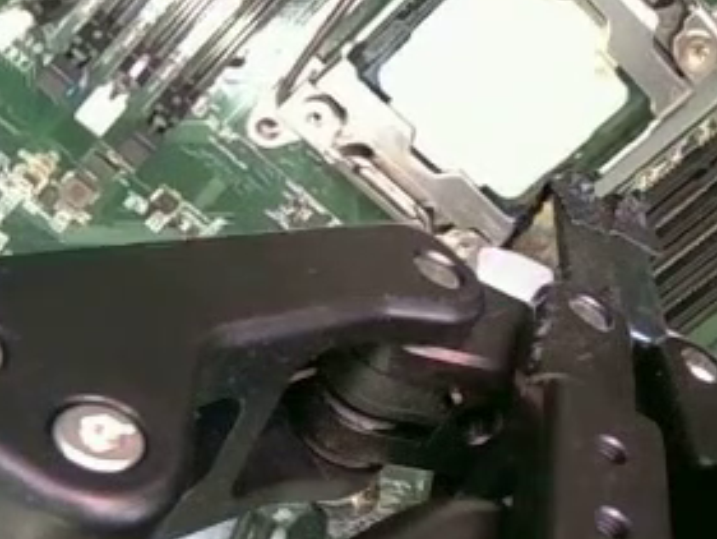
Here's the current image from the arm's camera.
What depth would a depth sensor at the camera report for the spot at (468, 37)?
211mm
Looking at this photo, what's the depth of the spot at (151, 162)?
244mm
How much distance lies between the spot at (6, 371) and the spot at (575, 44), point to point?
162mm
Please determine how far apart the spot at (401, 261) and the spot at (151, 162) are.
144mm
